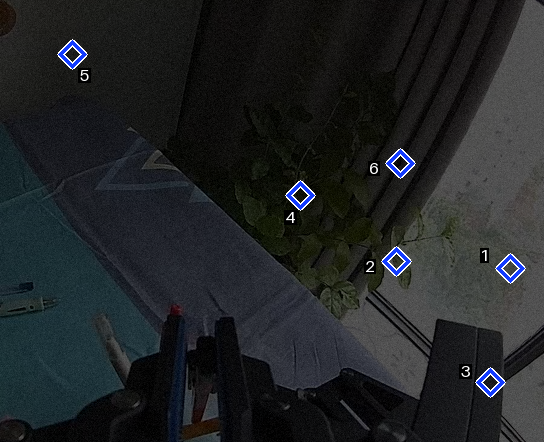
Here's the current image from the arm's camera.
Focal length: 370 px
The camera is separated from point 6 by 28.9 inches.
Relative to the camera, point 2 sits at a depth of 28.2 inches.
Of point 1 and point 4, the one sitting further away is point 1.
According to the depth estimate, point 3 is 3.7 inches from the camera.
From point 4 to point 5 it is 21.0 inches.
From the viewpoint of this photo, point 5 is 24.0 inches away.
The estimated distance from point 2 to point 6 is 7.7 inches.
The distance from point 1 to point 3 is 36.3 inches.
